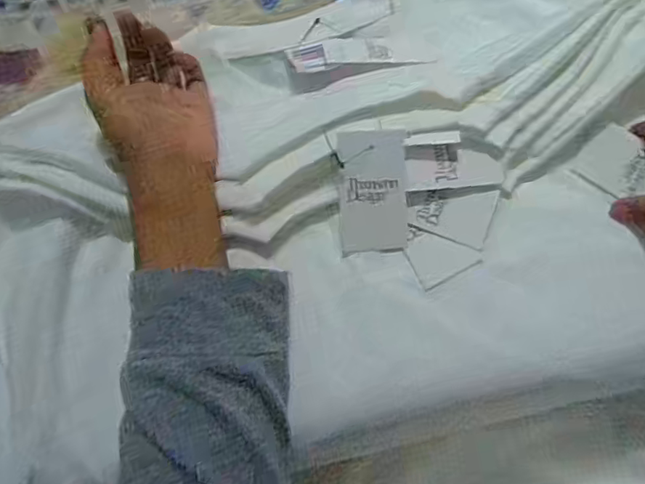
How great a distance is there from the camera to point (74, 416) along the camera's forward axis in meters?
0.373

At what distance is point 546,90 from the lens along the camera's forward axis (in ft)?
1.234

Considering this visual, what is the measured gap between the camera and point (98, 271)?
1.294 feet

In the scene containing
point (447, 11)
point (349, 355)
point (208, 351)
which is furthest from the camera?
point (447, 11)

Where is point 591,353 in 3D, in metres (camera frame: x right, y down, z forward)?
(0.184, 0.076, 0.382)

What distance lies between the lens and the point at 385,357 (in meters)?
0.380

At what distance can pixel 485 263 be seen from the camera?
38.9 centimetres

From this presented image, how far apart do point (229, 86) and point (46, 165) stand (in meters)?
0.134

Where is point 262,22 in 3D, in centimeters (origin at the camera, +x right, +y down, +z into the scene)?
(-4.6, -17.2, 44.0)

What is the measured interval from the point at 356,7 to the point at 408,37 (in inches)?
2.11

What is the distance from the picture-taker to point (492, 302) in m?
0.389

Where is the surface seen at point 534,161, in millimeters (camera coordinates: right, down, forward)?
(150, -56, 386)

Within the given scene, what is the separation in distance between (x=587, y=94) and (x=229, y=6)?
28.2cm

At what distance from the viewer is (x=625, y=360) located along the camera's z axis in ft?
1.235

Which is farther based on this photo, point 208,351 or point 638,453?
point 638,453

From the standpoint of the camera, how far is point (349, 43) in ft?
1.360

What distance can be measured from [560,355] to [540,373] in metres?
0.019

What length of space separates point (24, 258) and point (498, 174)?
1.032 ft

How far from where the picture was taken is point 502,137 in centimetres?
37.7

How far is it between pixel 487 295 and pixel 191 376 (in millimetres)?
197

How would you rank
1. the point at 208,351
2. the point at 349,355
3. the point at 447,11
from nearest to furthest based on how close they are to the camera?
1. the point at 208,351
2. the point at 349,355
3. the point at 447,11

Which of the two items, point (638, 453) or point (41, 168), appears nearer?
point (41, 168)
